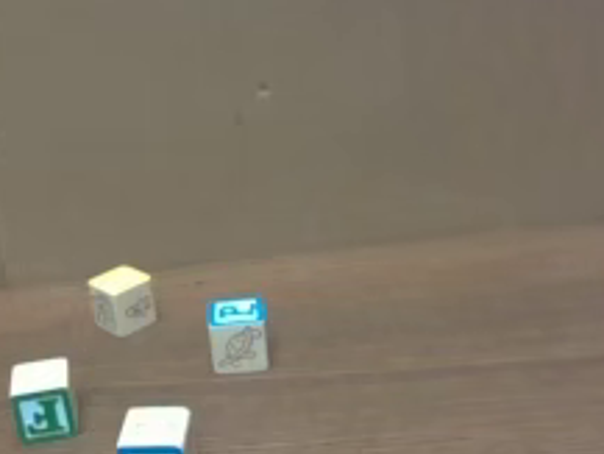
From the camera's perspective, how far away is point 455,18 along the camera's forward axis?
589 millimetres

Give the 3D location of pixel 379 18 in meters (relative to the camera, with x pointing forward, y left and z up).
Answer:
(0.584, -0.043, 0.125)

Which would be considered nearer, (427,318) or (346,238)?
(427,318)

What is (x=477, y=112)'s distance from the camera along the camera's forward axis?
61.3cm

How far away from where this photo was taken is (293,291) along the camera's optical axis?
0.580 m

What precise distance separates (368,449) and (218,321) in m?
0.109

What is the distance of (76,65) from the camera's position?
57.1 cm

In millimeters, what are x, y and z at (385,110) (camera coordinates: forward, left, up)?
(605, -48, 72)

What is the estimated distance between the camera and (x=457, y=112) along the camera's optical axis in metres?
0.611

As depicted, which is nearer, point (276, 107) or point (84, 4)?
point (84, 4)

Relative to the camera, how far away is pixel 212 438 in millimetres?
434

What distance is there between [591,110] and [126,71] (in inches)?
11.34

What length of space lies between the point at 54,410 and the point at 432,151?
12.08 inches

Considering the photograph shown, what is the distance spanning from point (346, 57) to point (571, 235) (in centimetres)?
18.2

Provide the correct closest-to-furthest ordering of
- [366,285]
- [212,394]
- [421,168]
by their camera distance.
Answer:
[212,394] → [366,285] → [421,168]

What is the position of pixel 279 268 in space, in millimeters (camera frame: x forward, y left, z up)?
(615, 17, -28)

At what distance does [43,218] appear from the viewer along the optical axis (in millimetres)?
605

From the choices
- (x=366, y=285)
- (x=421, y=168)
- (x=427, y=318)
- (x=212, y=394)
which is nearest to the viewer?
(x=212, y=394)

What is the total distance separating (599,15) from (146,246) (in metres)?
0.308

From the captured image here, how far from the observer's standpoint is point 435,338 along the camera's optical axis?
512mm

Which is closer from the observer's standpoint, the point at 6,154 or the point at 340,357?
the point at 340,357

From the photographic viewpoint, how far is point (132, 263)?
2.049 feet

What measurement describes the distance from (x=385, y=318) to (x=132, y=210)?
7.38 inches
